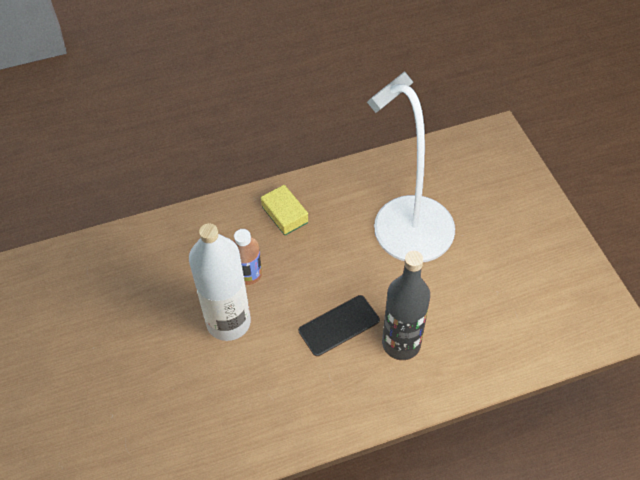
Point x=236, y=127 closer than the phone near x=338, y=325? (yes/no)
No
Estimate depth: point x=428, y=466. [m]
2.14 m
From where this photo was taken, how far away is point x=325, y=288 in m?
1.66 m
